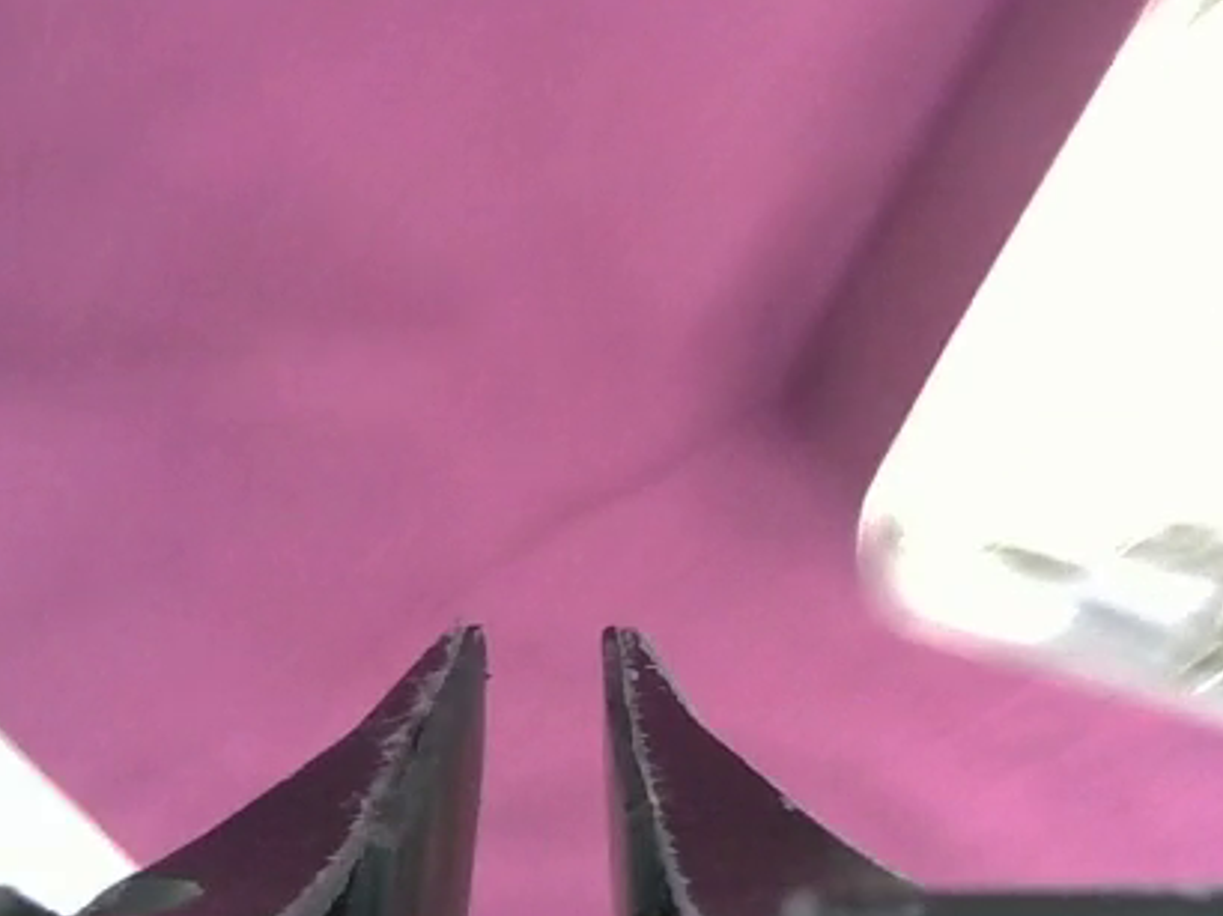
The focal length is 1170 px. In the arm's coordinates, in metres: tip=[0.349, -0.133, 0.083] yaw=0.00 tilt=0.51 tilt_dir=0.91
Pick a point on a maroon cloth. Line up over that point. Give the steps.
Maroon cloth: at (263, 201)
Where the gripper would land: (428, 423)
Offset right in the picture ≈ -0.024 m
Offset up in the picture ≈ 0.042 m
Picture right, in the arm's axes = (cos(yaw), sin(yaw)) = (cos(0.00), sin(0.00)) = (1.000, 0.000)
Picture up, in the arm's axes = (-sin(yaw), cos(yaw)) = (0.000, 1.000)
Move = offset right · picture right + offset up · picture up = -0.024 · (1.000, 0.000) + 0.042 · (0.000, 1.000) = (-0.024, 0.042) m
Goal = tip + move = (0.349, -0.133) + (-0.024, 0.042) = (0.325, -0.091) m
Length of the move = √((-0.024)² + 0.042²) = 0.048 m
Already lined up (within 0.02 m)? 0.048 ≥ 0.02, so no
